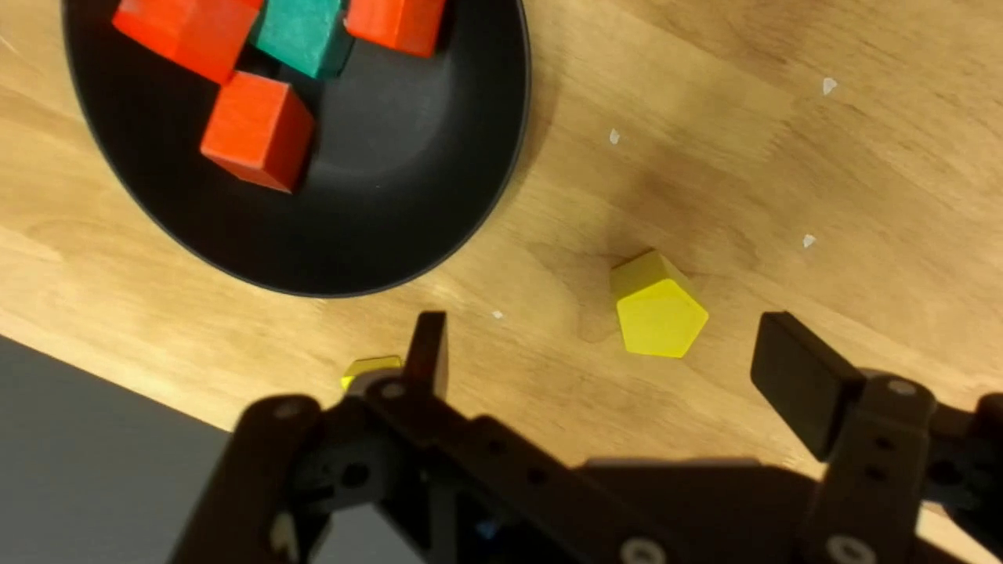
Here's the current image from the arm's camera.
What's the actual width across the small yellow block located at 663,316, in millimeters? 34 mm
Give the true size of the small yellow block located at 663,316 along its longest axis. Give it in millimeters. 50 mm
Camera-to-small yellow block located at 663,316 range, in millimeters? 249 mm
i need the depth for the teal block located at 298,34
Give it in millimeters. 234 mm
